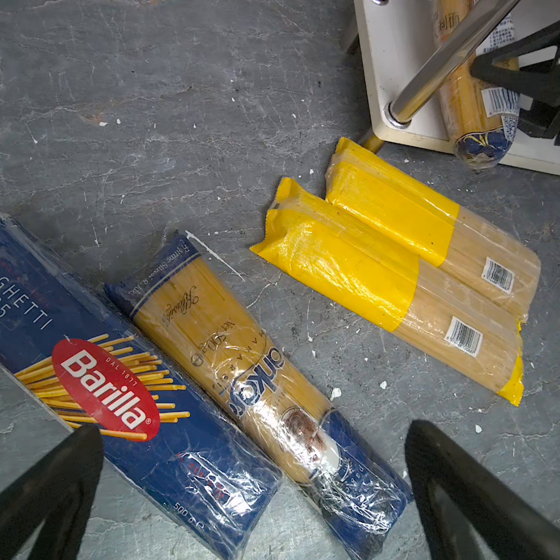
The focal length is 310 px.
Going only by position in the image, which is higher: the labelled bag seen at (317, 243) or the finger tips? The labelled bag seen at (317, 243).
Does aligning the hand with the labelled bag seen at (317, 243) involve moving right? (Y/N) Y.
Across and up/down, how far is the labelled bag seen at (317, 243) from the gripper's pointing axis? 6.0cm to the right, 2.6cm down.
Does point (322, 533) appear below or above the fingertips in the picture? Below.
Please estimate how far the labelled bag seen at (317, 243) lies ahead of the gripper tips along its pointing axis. About 20.6cm.
